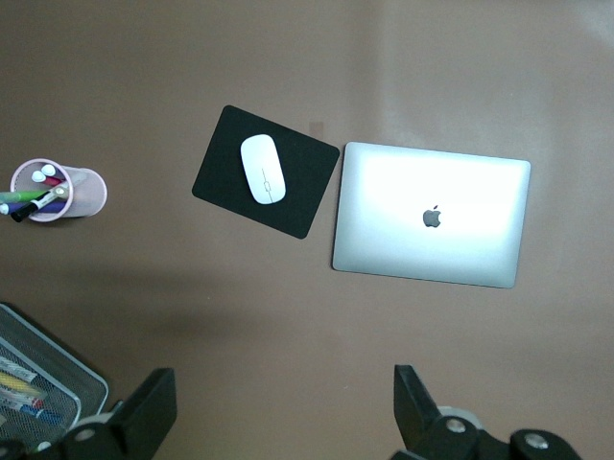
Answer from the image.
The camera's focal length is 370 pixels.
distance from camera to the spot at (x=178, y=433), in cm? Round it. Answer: 65 centimetres
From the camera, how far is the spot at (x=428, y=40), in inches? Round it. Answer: 24 inches
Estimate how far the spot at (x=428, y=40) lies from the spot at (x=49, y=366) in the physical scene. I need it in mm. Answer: 816 millimetres
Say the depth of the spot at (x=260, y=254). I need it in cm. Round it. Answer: 63 centimetres
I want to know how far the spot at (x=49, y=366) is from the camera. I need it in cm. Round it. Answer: 60 centimetres
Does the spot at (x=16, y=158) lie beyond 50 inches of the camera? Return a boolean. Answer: False
